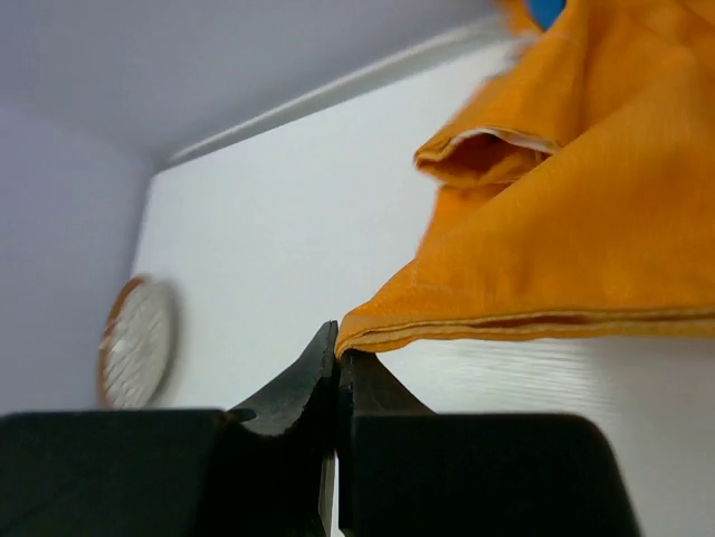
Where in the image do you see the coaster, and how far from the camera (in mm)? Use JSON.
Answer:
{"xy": [133, 341], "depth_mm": 693}

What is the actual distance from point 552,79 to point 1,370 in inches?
31.30

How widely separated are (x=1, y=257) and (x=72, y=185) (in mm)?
150

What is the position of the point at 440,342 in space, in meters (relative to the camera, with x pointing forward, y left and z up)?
(0.328, -0.060, -0.053)

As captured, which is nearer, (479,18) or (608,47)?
(608,47)

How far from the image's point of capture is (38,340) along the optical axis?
67.7cm

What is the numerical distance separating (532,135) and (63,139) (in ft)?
2.52

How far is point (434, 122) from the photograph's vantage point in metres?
0.39

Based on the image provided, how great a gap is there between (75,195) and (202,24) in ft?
1.43

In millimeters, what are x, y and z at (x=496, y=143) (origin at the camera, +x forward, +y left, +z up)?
(213, -66, 62)

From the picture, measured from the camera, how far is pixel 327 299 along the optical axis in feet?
1.39

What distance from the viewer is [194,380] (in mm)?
555

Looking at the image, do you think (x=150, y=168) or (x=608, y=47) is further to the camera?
(x=150, y=168)

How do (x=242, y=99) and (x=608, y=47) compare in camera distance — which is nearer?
(x=608, y=47)

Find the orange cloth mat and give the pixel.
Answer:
(560, 246)

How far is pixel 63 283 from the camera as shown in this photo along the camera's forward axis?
2.299 feet

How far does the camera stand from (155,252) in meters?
0.73

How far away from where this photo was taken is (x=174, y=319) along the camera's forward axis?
63.0 centimetres

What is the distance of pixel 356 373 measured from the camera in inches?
3.81
